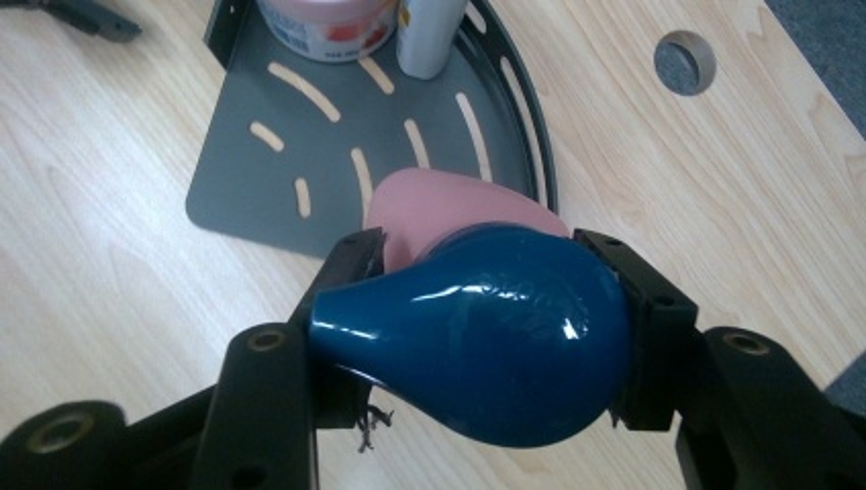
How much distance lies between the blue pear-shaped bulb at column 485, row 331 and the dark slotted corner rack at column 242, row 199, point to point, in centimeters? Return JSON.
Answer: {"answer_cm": 24.2}
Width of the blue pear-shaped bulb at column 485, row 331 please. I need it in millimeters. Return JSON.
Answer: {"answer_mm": 45}
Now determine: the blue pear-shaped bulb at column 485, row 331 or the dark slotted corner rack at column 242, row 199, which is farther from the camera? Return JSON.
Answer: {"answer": "dark slotted corner rack"}
